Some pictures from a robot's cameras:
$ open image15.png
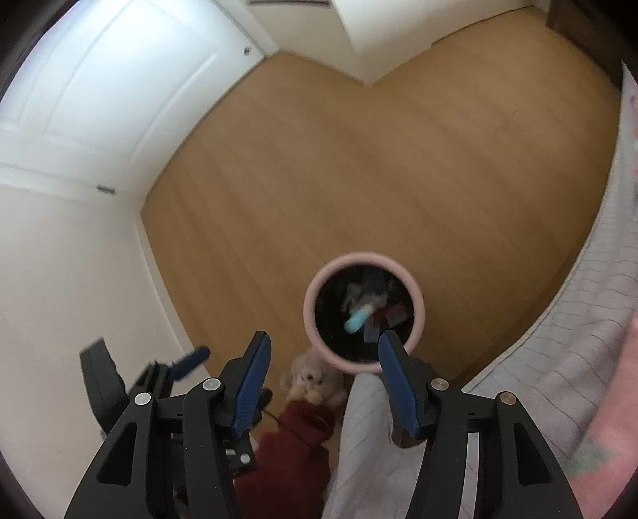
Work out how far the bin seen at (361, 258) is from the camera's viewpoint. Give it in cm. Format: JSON {"result_cm": 34.7}
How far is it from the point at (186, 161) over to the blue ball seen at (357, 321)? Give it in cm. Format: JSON {"result_cm": 96.3}
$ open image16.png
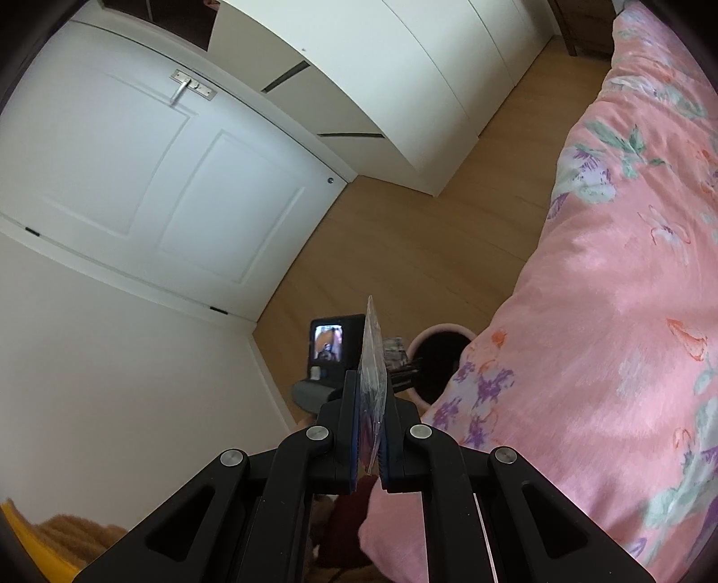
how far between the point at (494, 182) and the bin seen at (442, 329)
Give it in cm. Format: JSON {"result_cm": 60.1}
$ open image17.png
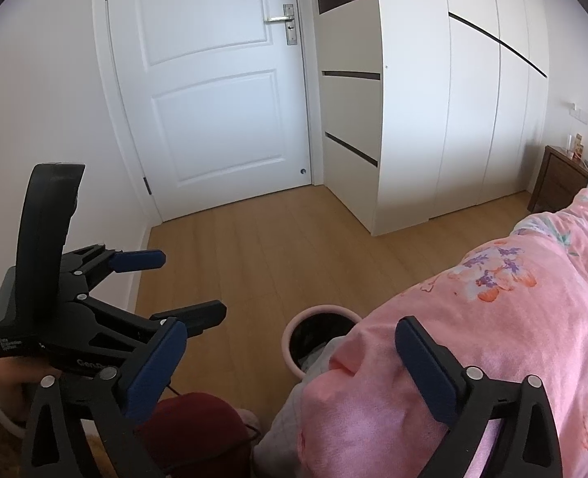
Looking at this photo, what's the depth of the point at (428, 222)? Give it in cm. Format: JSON {"result_cm": 108.6}
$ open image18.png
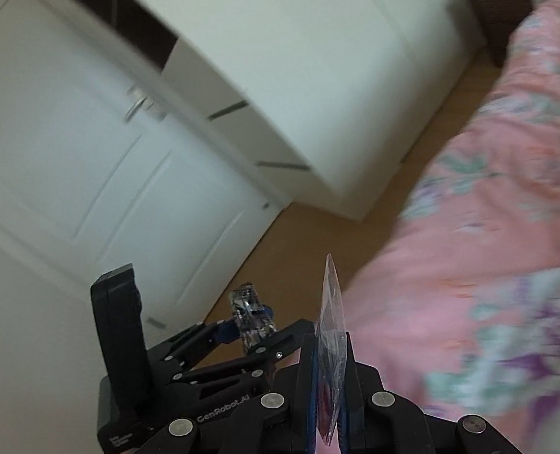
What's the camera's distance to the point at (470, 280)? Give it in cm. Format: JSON {"result_cm": 22.6}
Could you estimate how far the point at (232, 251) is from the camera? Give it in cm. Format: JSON {"result_cm": 153.1}
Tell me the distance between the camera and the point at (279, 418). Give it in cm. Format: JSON {"result_cm": 6.2}
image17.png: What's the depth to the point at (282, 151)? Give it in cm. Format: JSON {"result_cm": 126.7}
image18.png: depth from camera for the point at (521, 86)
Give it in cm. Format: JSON {"result_cm": 35.5}
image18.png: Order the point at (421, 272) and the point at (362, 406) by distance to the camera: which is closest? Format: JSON {"result": "point at (362, 406)"}
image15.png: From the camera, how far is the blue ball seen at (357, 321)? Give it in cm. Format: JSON {"result_cm": 45.1}
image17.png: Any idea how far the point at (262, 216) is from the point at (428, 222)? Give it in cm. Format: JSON {"result_cm": 80.2}
